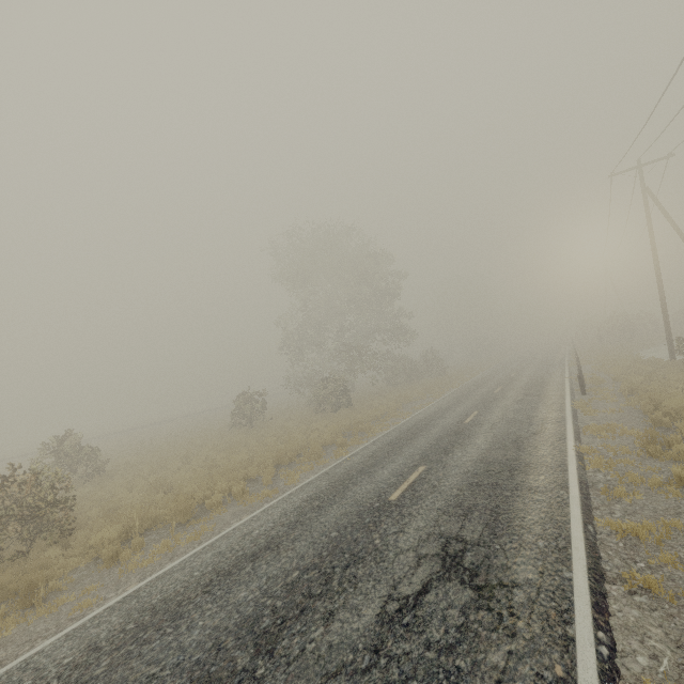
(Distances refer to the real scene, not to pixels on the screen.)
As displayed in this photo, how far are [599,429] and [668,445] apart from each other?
2.19 m

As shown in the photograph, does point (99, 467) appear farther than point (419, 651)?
Yes

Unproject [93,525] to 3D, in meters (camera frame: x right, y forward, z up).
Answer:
(-7.82, 10.76, -5.77)

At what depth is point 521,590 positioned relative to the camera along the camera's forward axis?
15.1 feet

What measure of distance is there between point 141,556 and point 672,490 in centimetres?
1158

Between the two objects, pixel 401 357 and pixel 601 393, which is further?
pixel 401 357

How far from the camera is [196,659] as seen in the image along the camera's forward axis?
14.3 feet

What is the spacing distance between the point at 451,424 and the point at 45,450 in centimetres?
1967

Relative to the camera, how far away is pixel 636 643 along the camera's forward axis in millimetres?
3742

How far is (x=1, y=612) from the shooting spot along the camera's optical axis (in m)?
6.61

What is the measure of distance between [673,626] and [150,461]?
850 inches

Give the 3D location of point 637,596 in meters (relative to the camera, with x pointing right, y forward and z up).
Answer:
(3.78, 4.37, -3.26)

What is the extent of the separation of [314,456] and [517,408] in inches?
360

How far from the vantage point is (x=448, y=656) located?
3.79 meters

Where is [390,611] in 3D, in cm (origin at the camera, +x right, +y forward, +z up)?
(65, 457, -361)

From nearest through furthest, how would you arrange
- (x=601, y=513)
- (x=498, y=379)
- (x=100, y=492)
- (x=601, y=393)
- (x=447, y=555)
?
(x=447, y=555)
(x=601, y=513)
(x=100, y=492)
(x=601, y=393)
(x=498, y=379)

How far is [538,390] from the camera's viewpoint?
61.4 feet

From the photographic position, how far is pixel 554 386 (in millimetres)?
19281

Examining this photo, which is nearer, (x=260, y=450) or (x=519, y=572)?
(x=519, y=572)

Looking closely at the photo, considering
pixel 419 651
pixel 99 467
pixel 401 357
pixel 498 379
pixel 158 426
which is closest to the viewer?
pixel 419 651

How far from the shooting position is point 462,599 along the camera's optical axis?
4602mm
